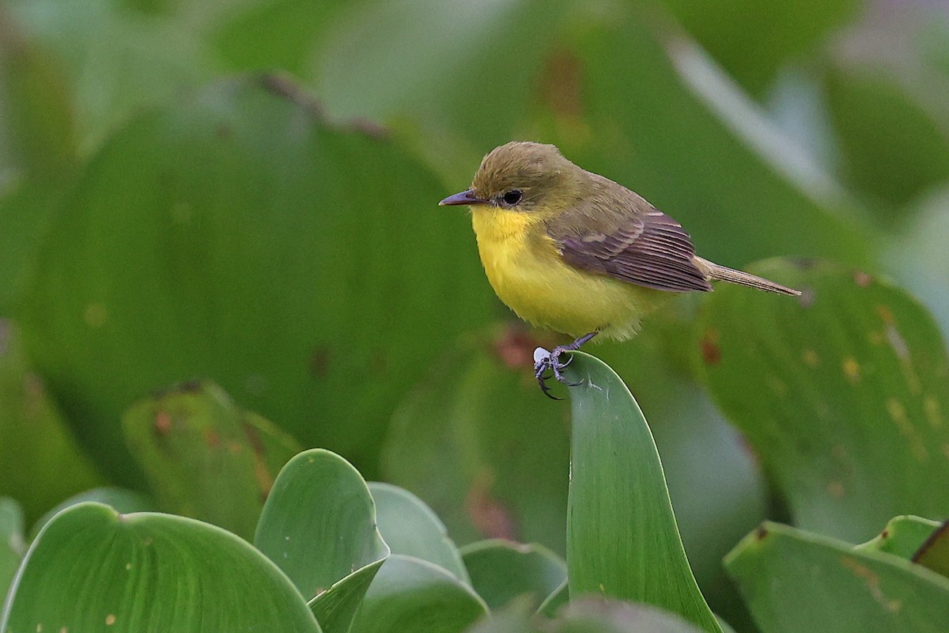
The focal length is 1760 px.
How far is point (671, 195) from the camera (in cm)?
61.6
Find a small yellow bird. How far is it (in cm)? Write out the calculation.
Position in the image: (578, 250)
Edges: (450, 195), (797, 293)
Size in pixels = √((797 − 450)² + (293 − 195)²) = 361 px
Real size ≈ 10.0 cm
Distance from the camera = focal length × real size / size in pixels = 1760 × 10.0 / 361 = 48.8 cm
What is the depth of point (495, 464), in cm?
50.1
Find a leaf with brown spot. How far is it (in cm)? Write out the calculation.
Position in the image: (206, 455)
Edges: (130, 409), (269, 490)
Size in pixels = √((269 − 130)² + (490 − 409)²) = 161 px
Real size ≈ 4.4 cm
Distance from the camera = focal length × real size / size in pixels = 1760 × 4.4 / 161 = 48.1 cm
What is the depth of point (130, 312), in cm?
53.2
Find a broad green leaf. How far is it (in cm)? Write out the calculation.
Position in the image: (251, 271)
Edges: (35, 278), (475, 263)
Size in pixels = √((475 − 35)² + (278 − 263)²) = 440 px
Real size ≈ 13.4 cm
Distance from the camera = focal length × real size / size in pixels = 1760 × 13.4 / 440 = 53.6 cm
